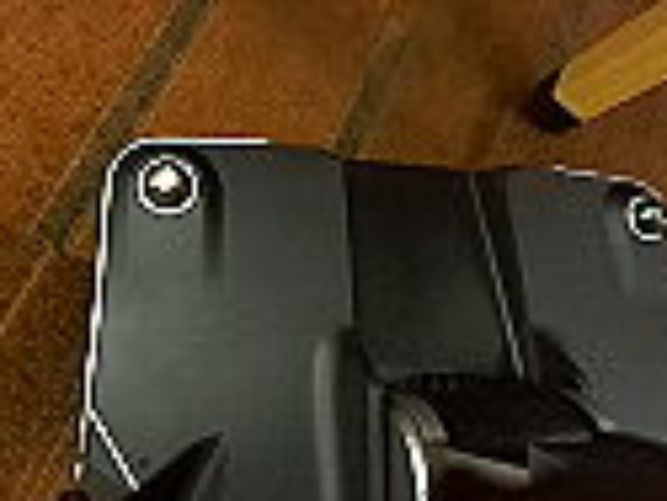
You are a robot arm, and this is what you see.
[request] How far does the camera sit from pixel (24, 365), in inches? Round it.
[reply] 23
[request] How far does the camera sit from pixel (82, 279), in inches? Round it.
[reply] 25
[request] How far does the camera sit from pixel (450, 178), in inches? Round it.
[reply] 22
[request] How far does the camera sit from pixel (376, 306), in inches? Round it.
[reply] 20
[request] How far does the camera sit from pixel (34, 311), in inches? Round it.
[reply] 24
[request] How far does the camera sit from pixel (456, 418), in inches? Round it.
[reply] 14
